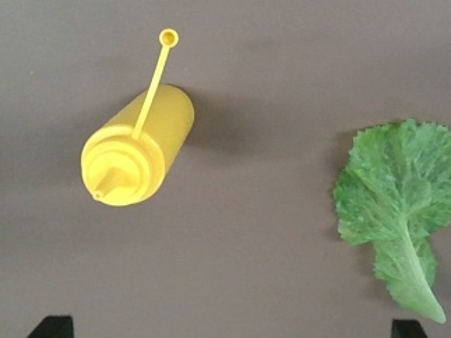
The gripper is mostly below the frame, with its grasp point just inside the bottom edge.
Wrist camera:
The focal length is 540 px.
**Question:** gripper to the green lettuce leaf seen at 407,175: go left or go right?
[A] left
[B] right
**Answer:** B

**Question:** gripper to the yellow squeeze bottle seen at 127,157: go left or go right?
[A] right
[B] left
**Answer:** B

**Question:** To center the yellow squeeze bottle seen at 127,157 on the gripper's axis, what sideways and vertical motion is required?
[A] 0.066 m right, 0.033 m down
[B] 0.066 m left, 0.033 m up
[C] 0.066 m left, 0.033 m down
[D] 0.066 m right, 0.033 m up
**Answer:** B

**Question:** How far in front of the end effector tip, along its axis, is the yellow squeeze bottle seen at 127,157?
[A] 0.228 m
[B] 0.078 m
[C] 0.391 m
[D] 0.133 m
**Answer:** D

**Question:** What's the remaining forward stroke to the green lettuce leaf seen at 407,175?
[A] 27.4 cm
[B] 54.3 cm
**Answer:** A

